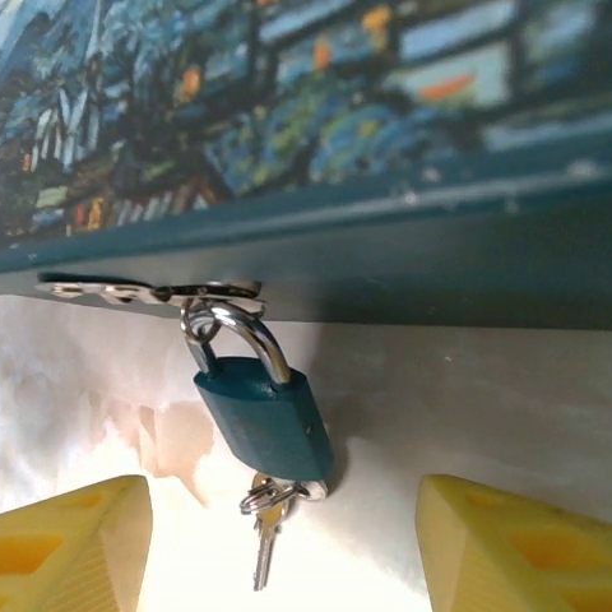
**Which way, left or right in the camera view, would the small key near (264, 546) need to slide to close the horizontal gap with the hasp near (148, 291)?**
Left

**If this image were mirrored left-to-right, would the hasp near (148, 291) then be to the left or right of the teal-bodied padlock near (263, 421)?**
Right

**Which fits the blank to make this false, closer to or farther from: 'the hasp near (148, 291) is ___ the camera than the small key near (264, 546)'?**
Farther from

